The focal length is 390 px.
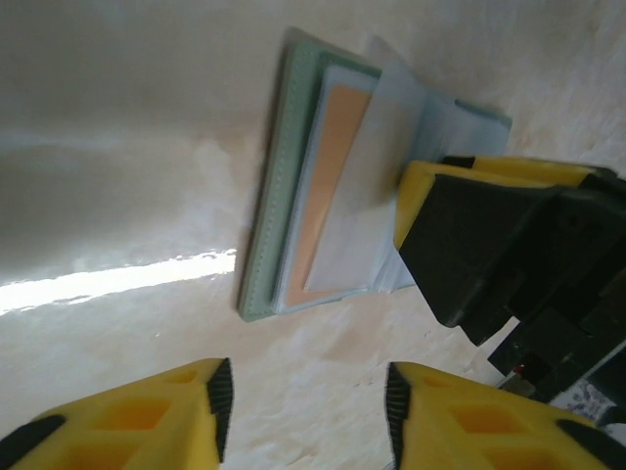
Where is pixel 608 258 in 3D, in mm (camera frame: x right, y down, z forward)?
(84, 6, 105)

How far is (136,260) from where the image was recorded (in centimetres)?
12.0

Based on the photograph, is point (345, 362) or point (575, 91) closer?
point (345, 362)

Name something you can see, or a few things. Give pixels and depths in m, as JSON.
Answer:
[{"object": "orange-yellow card", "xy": [331, 166], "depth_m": 0.146}]

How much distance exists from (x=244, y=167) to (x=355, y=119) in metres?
0.047

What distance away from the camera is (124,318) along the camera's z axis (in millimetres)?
126

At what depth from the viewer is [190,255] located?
0.132 m

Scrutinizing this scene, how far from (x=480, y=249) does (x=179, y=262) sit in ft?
0.331

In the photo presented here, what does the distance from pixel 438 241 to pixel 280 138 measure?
6.8cm

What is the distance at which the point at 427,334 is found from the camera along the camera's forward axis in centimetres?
27.7

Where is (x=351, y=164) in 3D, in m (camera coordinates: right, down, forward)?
(0.018, -0.029, 0.152)

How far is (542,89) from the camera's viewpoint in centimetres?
23.9

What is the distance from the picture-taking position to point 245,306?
15.2 cm

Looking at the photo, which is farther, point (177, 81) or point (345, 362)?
point (345, 362)

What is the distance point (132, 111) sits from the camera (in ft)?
0.338

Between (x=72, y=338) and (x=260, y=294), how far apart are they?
0.065m

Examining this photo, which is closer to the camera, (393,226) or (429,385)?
(429,385)

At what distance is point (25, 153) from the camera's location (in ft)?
0.302
